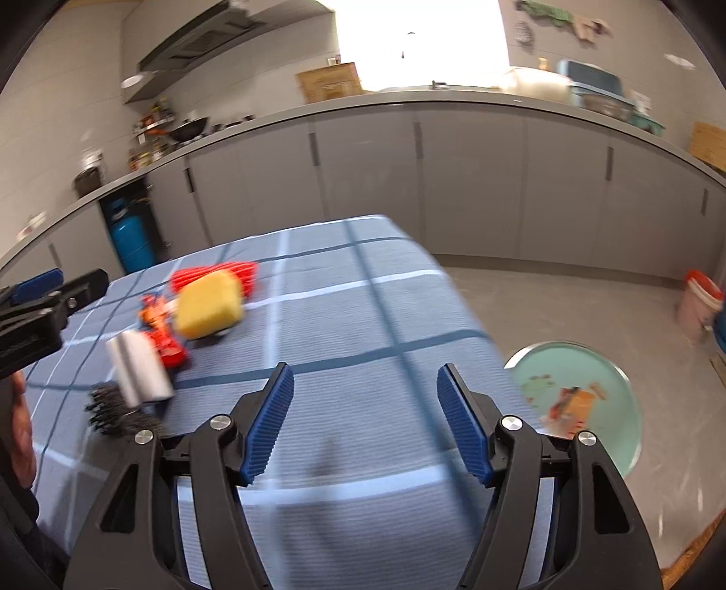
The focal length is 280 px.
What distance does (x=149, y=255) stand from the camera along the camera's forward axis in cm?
152.8

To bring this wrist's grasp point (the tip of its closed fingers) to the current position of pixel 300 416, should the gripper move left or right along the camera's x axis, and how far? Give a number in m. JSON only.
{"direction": "left", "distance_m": 0.045}

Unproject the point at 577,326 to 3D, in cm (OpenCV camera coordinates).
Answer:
(81.4, 10.6, 83.5)

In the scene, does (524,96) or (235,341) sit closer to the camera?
(235,341)

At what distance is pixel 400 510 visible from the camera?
0.380ft

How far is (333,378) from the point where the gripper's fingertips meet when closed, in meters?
0.082

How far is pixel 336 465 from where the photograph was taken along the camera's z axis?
0.144 m

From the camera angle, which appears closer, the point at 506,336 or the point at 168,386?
the point at 168,386

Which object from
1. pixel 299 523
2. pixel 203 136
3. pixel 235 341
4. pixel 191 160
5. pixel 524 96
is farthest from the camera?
pixel 203 136

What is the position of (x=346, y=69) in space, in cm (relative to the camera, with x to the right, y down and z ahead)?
(-9.3, -122.4, 112.9)

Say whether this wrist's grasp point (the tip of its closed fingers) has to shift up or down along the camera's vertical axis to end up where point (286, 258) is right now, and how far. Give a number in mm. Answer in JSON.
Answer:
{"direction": "up", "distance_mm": 92}

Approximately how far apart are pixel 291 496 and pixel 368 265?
26.0cm

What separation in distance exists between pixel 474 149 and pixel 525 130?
22.8 centimetres

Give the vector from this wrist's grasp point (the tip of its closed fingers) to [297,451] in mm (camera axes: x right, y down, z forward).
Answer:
(-43, 60, 25)

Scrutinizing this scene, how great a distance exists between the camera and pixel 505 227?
103.9cm

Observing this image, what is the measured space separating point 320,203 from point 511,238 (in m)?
0.854

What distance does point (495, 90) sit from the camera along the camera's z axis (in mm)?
1096

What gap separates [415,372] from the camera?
7.75 inches

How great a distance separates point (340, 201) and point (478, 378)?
1.116 meters

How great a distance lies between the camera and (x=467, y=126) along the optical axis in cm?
84.9

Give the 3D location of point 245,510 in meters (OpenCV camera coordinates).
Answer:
(-0.069, 0.124, 0.118)

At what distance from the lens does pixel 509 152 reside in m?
0.855

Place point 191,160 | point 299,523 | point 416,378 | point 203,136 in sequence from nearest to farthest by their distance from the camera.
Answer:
point 299,523 < point 416,378 < point 191,160 < point 203,136

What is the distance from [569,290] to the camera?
1.002m

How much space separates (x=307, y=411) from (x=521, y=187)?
111.9cm

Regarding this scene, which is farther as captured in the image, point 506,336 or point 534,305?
point 534,305

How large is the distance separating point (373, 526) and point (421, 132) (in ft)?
3.658
